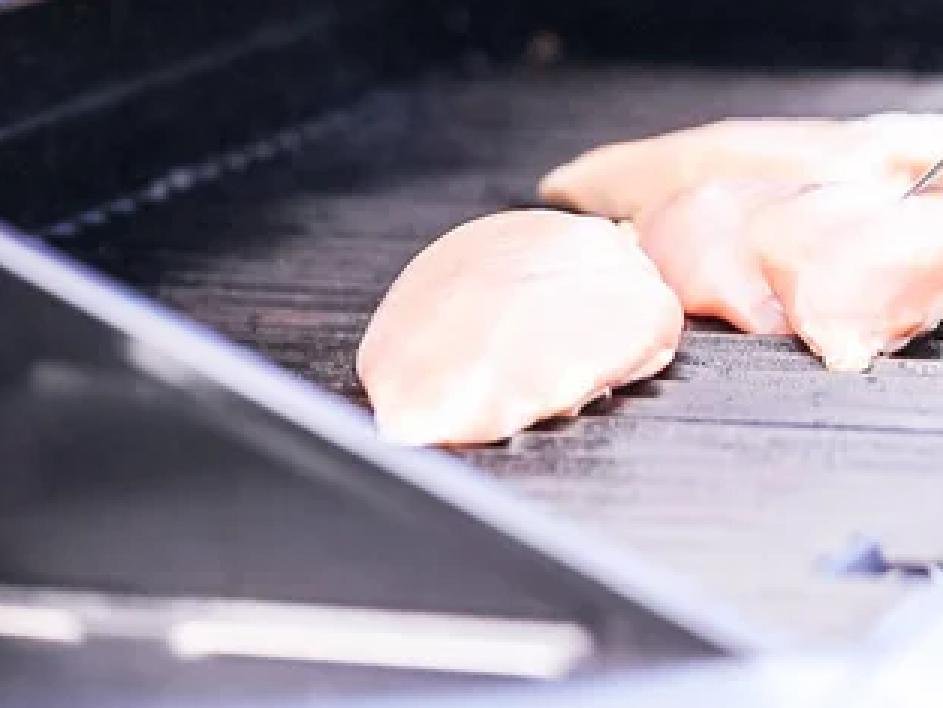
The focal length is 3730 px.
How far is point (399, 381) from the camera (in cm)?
116.8
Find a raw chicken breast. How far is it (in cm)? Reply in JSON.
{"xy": [805, 161], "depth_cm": 140.9}
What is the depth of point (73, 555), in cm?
96.2
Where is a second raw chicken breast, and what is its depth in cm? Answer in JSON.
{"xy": [513, 326], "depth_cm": 118.1}
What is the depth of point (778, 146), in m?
1.428
